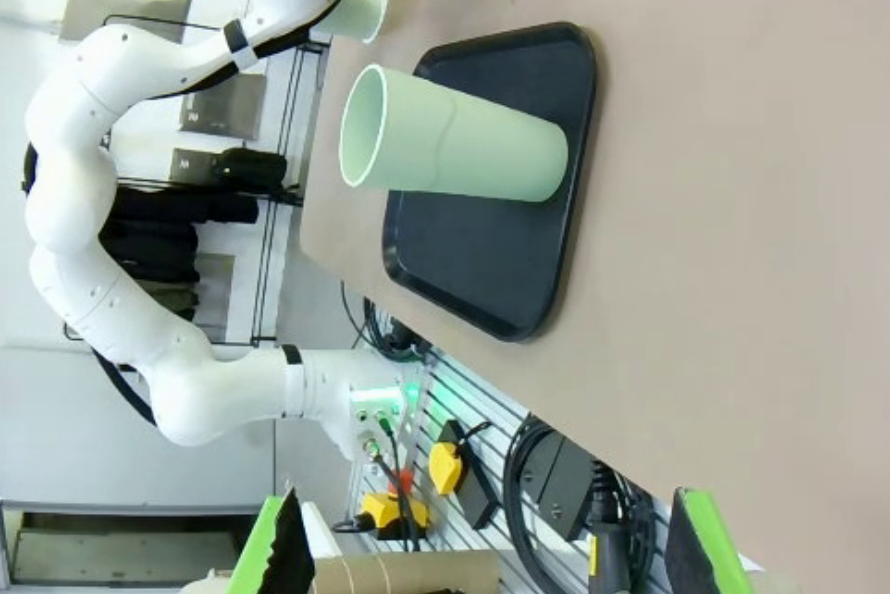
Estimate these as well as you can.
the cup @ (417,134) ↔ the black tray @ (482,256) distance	19.6 cm.
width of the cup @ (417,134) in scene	7.2 cm.
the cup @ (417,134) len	17.1 cm.
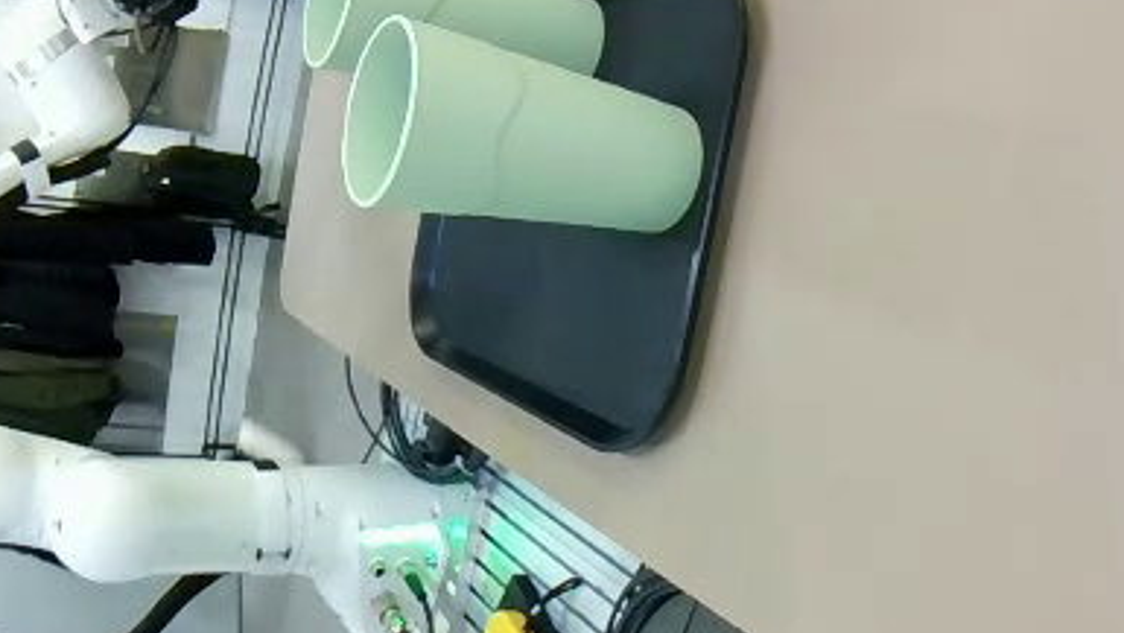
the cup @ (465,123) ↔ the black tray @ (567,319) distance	19.7 cm.
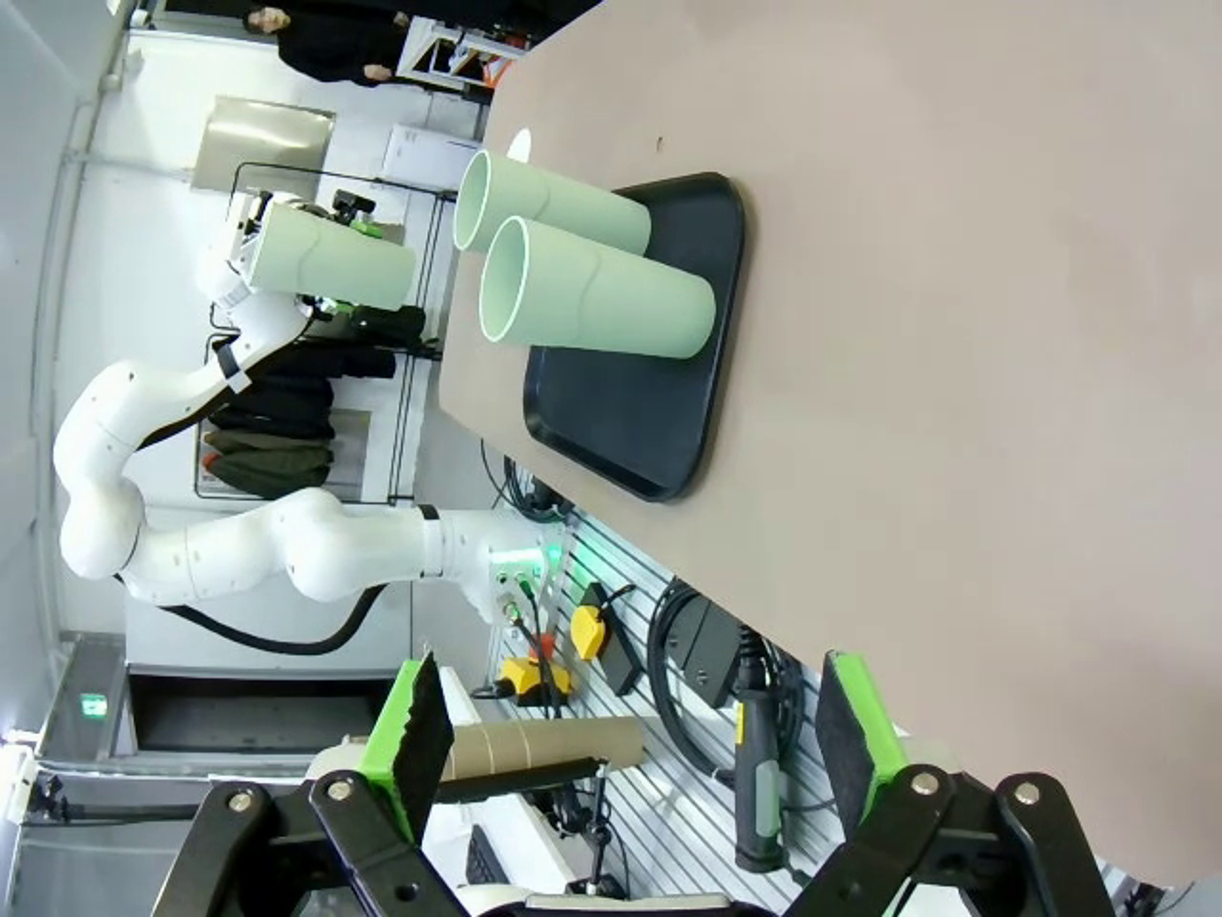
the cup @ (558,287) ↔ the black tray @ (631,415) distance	19.2 cm.
